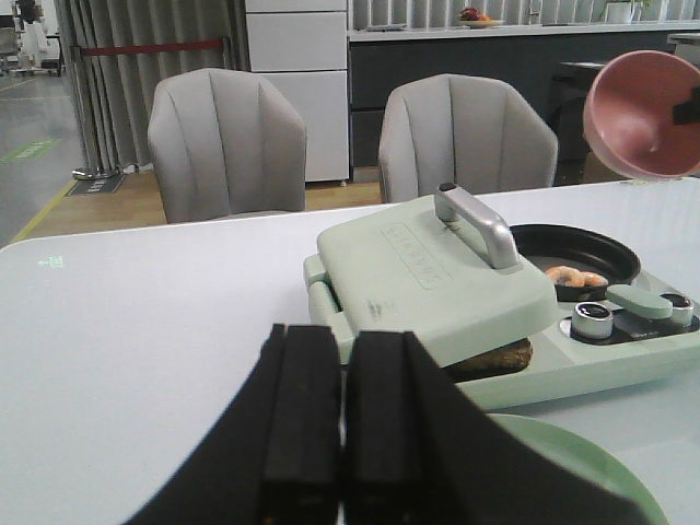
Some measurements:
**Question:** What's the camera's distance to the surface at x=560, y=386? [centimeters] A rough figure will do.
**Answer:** 45 centimeters

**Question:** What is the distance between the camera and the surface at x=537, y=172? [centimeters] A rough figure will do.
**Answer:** 141 centimeters

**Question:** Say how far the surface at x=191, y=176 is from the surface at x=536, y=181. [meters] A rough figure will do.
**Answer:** 1.01 meters

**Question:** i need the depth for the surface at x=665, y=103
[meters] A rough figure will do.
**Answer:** 0.56 meters

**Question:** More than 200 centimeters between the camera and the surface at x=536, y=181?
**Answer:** no

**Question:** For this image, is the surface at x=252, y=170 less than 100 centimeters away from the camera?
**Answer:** no

